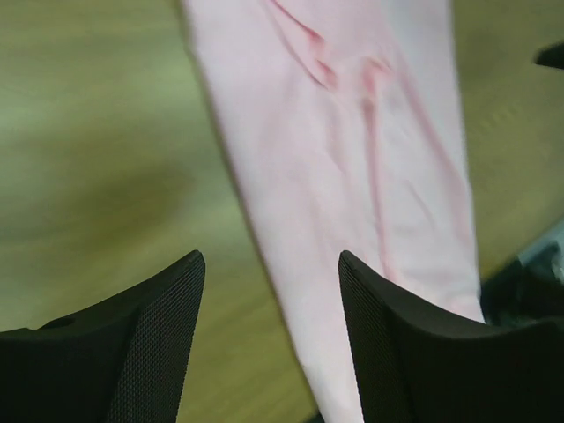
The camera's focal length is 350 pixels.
<question>Which one is closer up, point (419, 195) or point (360, 389)?</question>
<answer>point (360, 389)</answer>
<question>How long would a straight line from point (419, 195) to point (35, 33) be?</question>
<answer>0.302 m</answer>
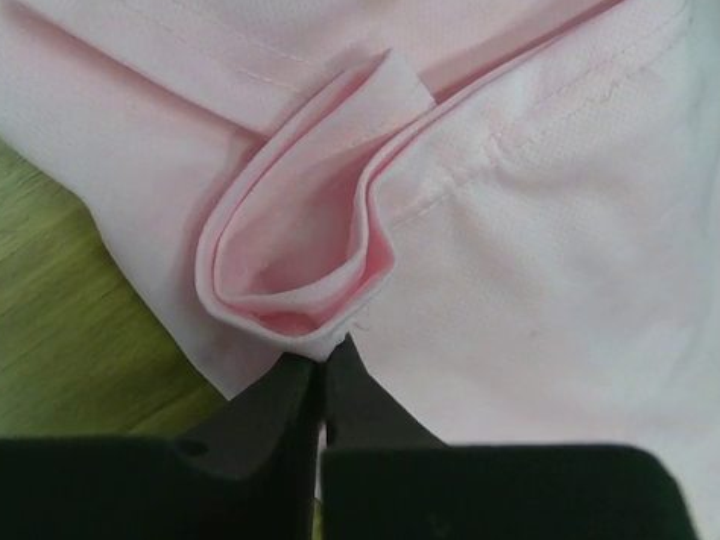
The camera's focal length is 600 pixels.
<question>Which one is closer up, point (66, 0) or point (246, 261)?</question>
<answer>point (66, 0)</answer>
<question>How long would a straight line from point (66, 0) to point (647, 248) be?</question>
<answer>0.158 m</answer>
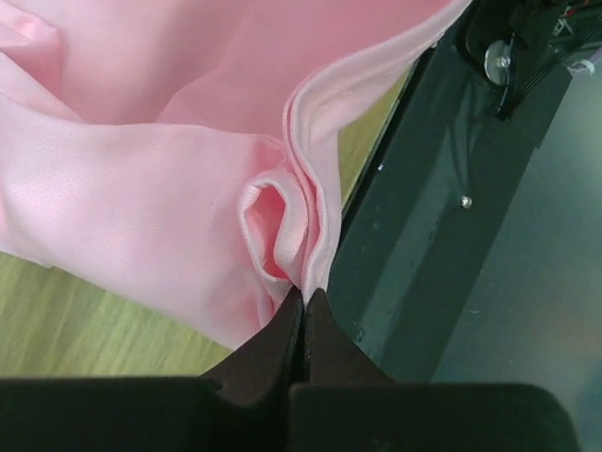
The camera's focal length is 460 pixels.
<question>Which one is closer up, point (99, 310) or point (388, 143)?</question>
<answer>point (99, 310)</answer>
<question>How long would a straight line from point (343, 343) to point (99, 310) be?</question>
<answer>0.173 m</answer>
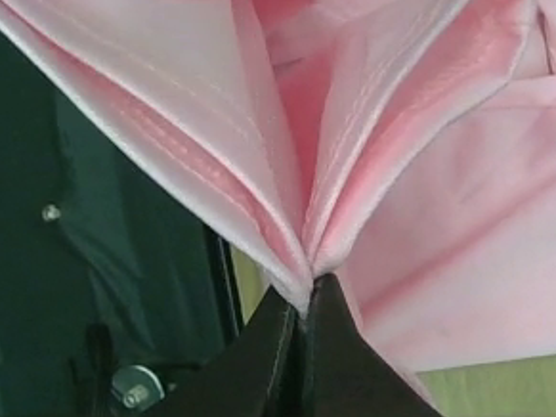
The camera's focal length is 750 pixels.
<question>Which one is closer up, point (258, 215) or point (507, 297)?</question>
<answer>point (258, 215)</answer>
<question>How long would a straight line from point (384, 299) to point (48, 247) be?</question>
<answer>0.169 m</answer>
